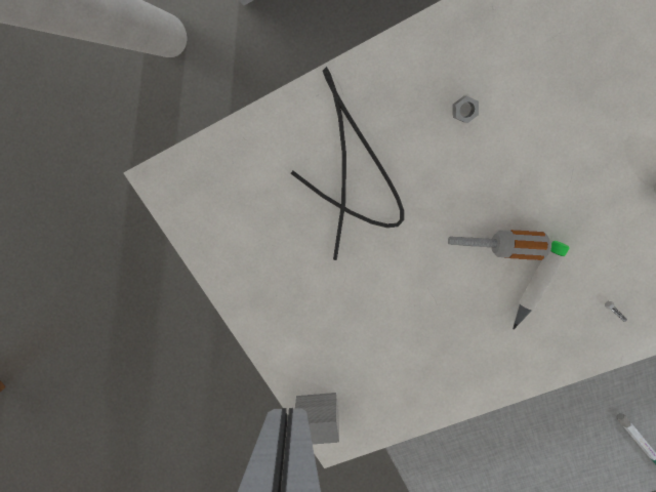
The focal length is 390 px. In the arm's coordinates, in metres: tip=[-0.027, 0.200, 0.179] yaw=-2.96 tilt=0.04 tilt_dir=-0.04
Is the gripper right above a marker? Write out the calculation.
Marker: at (540, 281)
Spot straight below the gripper: (317, 204)
Offset right in the picture ≈ 0.184 m
Offset up in the picture ≈ -0.063 m
Picture right, in the arm's axes = (cos(yaw), sin(yaw)) = (cos(-2.96), sin(-2.96)) = (-0.984, -0.181)
Picture up, in the arm's axes = (-sin(yaw), cos(yaw)) = (0.181, -0.984)
Move = offset right × picture right + offset up × picture up = 0.184 × (-0.984, -0.181) + (-0.063) × (0.181, -0.984) = (-0.192, 0.029) m
Target = tip + move = (-0.027, 0.200) + (-0.192, 0.029) = (-0.219, 0.229) m
Distance to move = √((-0.192)² + 0.029²) = 0.194 m
Lined up (within 0.02 m)? 0.194 ≥ 0.02, so no
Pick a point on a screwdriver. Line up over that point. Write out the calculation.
Screwdriver: at (510, 244)
Spot straight below the gripper: (317, 204)
Offset right in the picture ≈ 0.150 m
Offset up in the picture ≈ -0.026 m
Picture right, in the arm's axes = (cos(yaw), sin(yaw)) = (cos(-2.96), sin(-2.96)) = (-0.984, -0.181)
Picture up, in the arm's axes = (-sin(yaw), cos(yaw)) = (0.181, -0.984)
Move = offset right × picture right + offset up × picture up = 0.150 × (-0.984, -0.181) + (-0.026) × (0.181, -0.984) = (-0.152, -0.002) m
Target = tip + move = (-0.027, 0.200) + (-0.152, -0.002) = (-0.179, 0.198) m
Distance to move = √((-0.152)² + (-0.002)²) = 0.152 m
Lined up already (within 0.02 m)? 0.152 ≥ 0.02, so no
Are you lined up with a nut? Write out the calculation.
Nut: at (473, 109)
Spot straight below the gripper: (317, 204)
Offset right in the picture ≈ 0.114 m
Offset up in the picture ≈ 0.072 m
Picture right, in the arm's axes = (cos(yaw), sin(yaw)) = (cos(-2.96), sin(-2.96)) = (-0.984, -0.181)
Picture up, in the arm's axes = (-sin(yaw), cos(yaw)) = (0.181, -0.984)
Move = offset right × picture right + offset up × picture up = 0.114 × (-0.984, -0.181) + 0.072 × (0.181, -0.984) = (-0.099, -0.091) m
Target = tip + move = (-0.027, 0.200) + (-0.099, -0.091) = (-0.126, 0.109) m
Distance to move = √((-0.099)² + (-0.091)²) = 0.134 m
Lined up (within 0.02 m)? 0.134 ≥ 0.02, so no
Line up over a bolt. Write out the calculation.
Bolt: at (615, 310)
Spot straight below the gripper: (317, 204)
Offset right in the picture ≈ 0.258 m
Offset up in the picture ≈ -0.094 m
Picture right, in the arm's axes = (cos(yaw), sin(yaw)) = (cos(-2.96), sin(-2.96)) = (-0.984, -0.181)
Picture up, in the arm's axes = (-sin(yaw), cos(yaw)) = (0.181, -0.984)
Move = offset right × picture right + offset up × picture up = 0.258 × (-0.984, -0.181) + (-0.094) × (0.181, -0.984) = (-0.271, 0.046) m
Target = tip + move = (-0.027, 0.200) + (-0.271, 0.046) = (-0.298, 0.246) m
Distance to move = √((-0.271)² + 0.046²) = 0.275 m
Lined up already (within 0.02 m)? 0.275 ≥ 0.02, so no
